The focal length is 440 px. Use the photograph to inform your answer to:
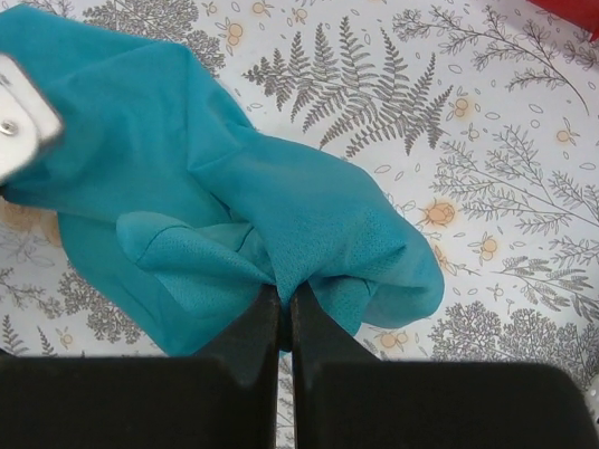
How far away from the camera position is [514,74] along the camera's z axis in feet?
1.08

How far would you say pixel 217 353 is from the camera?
81 mm

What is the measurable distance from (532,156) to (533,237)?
61mm

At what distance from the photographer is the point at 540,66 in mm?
327

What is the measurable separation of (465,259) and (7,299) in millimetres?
375

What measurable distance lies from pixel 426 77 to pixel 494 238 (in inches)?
5.21

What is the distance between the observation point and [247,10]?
0.34 m

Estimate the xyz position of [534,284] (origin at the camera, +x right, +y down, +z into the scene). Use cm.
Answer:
(17.9, 4.6, 33.5)

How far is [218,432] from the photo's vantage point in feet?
0.13

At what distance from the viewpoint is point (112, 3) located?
1.123ft

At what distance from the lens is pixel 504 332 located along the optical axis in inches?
13.33

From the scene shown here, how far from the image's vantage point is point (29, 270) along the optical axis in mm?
357

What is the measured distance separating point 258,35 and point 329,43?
55 millimetres

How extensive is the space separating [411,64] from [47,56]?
27.8 centimetres

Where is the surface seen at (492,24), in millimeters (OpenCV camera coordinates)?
(143, -149, 328)

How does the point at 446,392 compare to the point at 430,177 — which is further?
the point at 430,177

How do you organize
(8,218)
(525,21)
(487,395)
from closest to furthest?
(487,395) < (525,21) < (8,218)

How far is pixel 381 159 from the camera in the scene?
1.106 ft

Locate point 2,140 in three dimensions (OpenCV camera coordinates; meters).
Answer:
(-0.123, -0.035, 0.177)

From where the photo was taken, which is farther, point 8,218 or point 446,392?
point 8,218

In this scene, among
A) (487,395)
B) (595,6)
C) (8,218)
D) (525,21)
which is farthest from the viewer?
(8,218)

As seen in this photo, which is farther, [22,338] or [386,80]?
[22,338]
